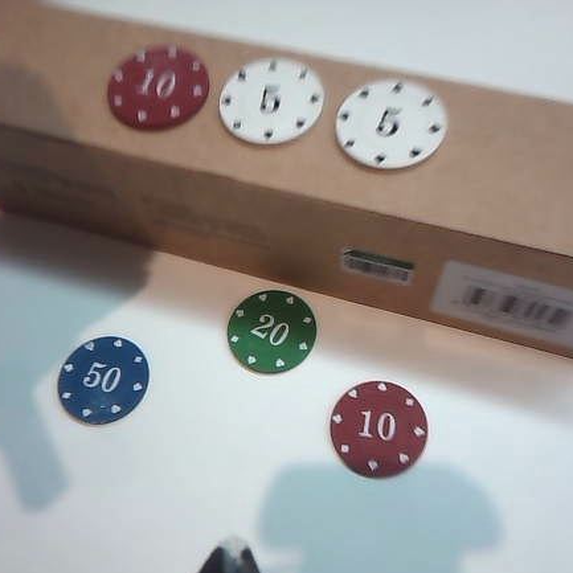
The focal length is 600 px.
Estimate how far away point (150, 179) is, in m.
0.229
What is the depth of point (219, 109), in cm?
22.4
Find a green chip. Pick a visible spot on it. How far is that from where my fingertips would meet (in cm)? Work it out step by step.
Where the fingertips would meet: pixel (231, 550), depth: about 9.6 cm
Green chip: pixel (273, 323), depth: about 26.0 cm
Forward = object depth - fingertip depth = 26.0 - 9.6 = 16.4 cm
Right of the fingertips: about 0.2 cm
Down from the fingertips: about -3.4 cm
Straight-line distance = sqrt(forward^2 + right^2 + down^2) = sqrt(16.4^2 + 0.2^2 + (-3.4)^2) = 16.7 cm
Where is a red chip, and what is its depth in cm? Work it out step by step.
Pixel: (379, 422)
Edge pixels: (344, 395), (412, 462)
Span in pixels = sqrt((412 - 344)^2 + (462 - 395)^2) = 95 px
Real span: about 3.7 cm
Distance from the camera = focal length * real span / span in pixels = 600 * 3.7 / 95 = 23.4 cm
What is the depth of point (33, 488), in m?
0.240
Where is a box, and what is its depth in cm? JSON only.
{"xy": [543, 232], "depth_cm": 19.3}
